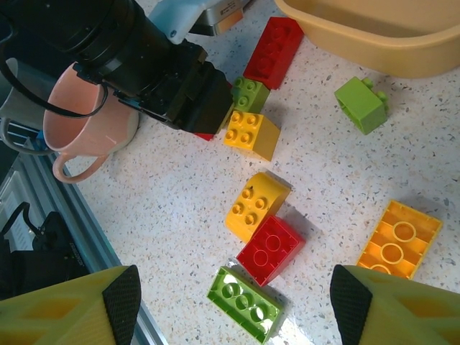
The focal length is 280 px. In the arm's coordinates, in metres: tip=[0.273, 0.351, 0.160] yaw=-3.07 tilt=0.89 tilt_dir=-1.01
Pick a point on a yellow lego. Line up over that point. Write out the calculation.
Yellow lego: pixel (261, 199)
Where the gripper would land: (332, 268)
Offset right in the image ≈ -0.047 m
Offset up in the image ≈ 0.056 m
Image right, in the arm's axes = (cos(yaw), sin(yaw)) = (cos(-3.07), sin(-3.07)) = (-0.997, -0.072)
Image up, in the arm's axes = (-sin(yaw), cos(yaw)) = (0.072, -0.997)
Move = offset right × image right + offset up × image up = -0.047 × (-0.997, -0.072) + 0.056 × (0.072, -0.997) = (0.051, -0.052) m
Goal = tip + move = (0.273, 0.351) + (0.051, -0.052) = (0.324, 0.299) m
Length of the move = √(0.051² + (-0.052)²) = 0.073 m
Lined up already (within 0.02 m)? 0.073 ≥ 0.02, so no
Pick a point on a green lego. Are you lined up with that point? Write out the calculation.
Green lego: pixel (366, 107)
Where the gripper would land: (332, 268)
Offset right in the image ≈ 0.043 m
Offset up in the image ≈ 0.109 m
Image right, in the arm's axes = (cos(yaw), sin(yaw)) = (cos(-3.07), sin(-3.07)) = (-0.997, -0.072)
Image up, in the arm's axes = (-sin(yaw), cos(yaw)) = (0.072, -0.997)
Move = offset right × image right + offset up × image up = 0.043 × (-0.997, -0.072) + 0.109 × (0.072, -0.997) = (-0.035, -0.112) m
Goal = tip + move = (0.273, 0.351) + (-0.035, -0.112) = (0.238, 0.239) m
Length of the move = √((-0.035)² + (-0.112)²) = 0.117 m
Lined up (within 0.02 m)? 0.117 ≥ 0.02, so no
